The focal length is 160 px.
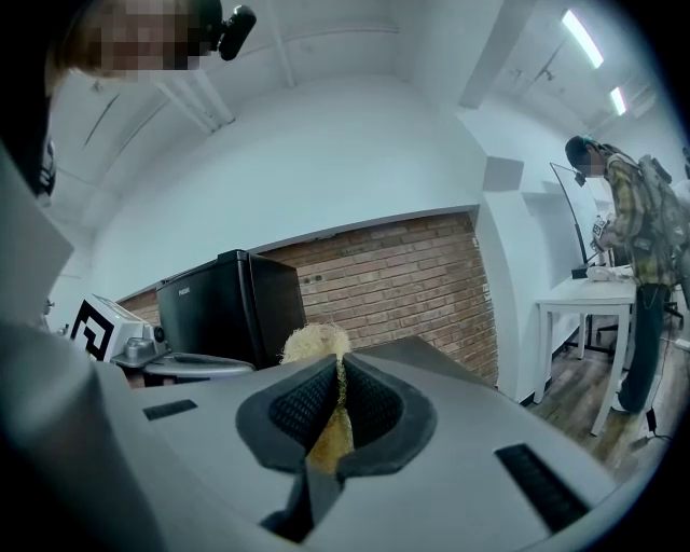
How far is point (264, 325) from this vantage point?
0.39 metres

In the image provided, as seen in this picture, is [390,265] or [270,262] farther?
[390,265]

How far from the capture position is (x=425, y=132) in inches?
34.42

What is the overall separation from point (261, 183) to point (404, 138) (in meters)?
0.98

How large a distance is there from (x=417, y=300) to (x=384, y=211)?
0.54 m

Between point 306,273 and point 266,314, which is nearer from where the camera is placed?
point 266,314

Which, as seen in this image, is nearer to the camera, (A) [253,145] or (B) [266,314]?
(B) [266,314]

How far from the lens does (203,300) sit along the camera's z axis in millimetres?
345

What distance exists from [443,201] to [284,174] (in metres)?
0.96

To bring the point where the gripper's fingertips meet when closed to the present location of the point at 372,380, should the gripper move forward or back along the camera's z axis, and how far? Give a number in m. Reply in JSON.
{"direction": "back", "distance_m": 0.035}

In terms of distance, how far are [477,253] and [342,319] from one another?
0.98m

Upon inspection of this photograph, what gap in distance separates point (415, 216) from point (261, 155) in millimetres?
1060

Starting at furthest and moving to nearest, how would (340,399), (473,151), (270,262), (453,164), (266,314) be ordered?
(453,164) > (473,151) > (270,262) > (266,314) > (340,399)

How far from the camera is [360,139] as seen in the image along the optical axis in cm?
87.6

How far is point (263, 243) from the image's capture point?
827 mm

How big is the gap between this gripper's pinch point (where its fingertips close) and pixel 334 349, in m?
0.01

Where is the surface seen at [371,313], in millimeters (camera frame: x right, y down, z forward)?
(168, 238, 896)

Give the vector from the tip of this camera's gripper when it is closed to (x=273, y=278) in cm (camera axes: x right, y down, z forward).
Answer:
(-20.9, -2.9, 38.5)

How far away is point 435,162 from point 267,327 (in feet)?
4.08

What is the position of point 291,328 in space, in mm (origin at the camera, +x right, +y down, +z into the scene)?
(-174, 199, 536)

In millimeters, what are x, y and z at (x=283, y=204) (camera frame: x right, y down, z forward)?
(-328, -374, 843)

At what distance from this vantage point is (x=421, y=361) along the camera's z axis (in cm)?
55.4

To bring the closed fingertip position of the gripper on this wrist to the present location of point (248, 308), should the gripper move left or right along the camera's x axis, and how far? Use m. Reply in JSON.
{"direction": "left", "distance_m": 0.213}

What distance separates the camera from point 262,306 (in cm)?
39.9

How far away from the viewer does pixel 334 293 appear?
0.92 meters

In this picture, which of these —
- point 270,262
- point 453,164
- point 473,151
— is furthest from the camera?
point 453,164

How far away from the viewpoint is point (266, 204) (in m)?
0.85
